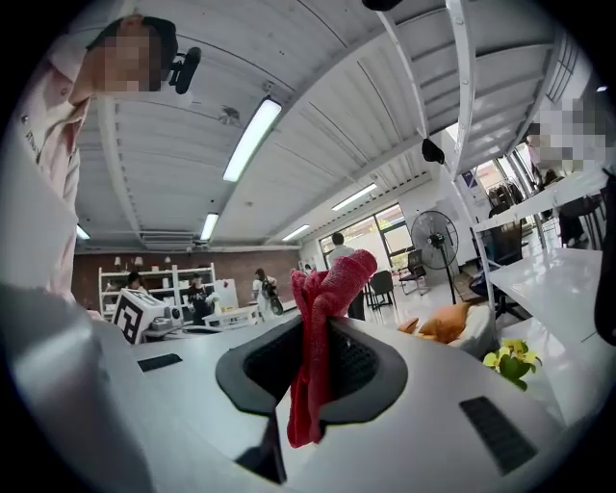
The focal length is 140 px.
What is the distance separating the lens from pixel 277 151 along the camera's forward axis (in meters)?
1.974

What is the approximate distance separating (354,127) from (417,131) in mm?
1305

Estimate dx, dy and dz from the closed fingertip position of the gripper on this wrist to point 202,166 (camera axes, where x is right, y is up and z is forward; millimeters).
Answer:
(-1695, 1261, 1610)

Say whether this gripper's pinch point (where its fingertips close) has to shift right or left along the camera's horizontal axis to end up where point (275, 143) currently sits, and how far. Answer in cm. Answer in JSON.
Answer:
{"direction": "left", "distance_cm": 56.8}

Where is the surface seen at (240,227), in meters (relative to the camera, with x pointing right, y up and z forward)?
(-2.197, 0.534, 3.970)

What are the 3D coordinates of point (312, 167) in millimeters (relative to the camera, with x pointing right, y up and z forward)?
(-56, 1469, 2520)

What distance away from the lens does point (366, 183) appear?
11.209ft

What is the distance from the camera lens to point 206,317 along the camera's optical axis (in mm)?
1809

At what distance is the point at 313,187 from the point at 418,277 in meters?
3.075

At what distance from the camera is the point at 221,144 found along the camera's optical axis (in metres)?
1.536

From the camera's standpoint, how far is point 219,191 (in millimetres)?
2376

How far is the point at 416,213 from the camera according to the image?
359.0 centimetres

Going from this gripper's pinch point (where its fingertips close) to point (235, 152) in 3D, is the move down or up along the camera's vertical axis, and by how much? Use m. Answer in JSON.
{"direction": "up", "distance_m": 1.124}

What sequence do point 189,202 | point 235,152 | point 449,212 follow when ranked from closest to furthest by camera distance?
1. point 235,152
2. point 189,202
3. point 449,212

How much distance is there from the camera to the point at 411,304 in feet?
8.125

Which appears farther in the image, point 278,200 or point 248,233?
point 248,233

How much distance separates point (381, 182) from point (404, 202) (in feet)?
3.335

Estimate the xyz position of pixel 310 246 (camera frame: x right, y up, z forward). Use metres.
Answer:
(-0.171, -0.001, 5.057)

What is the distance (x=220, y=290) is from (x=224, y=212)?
7.147 ft

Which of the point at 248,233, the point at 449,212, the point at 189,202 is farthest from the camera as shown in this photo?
the point at 248,233

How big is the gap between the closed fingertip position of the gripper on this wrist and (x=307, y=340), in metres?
0.020

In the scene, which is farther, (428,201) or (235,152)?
(428,201)

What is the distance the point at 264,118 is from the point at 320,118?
86.7cm

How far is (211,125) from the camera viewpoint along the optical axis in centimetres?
122.0

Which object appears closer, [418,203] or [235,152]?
[235,152]

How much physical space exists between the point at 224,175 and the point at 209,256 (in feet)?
10.655

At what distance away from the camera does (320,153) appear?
2231 mm
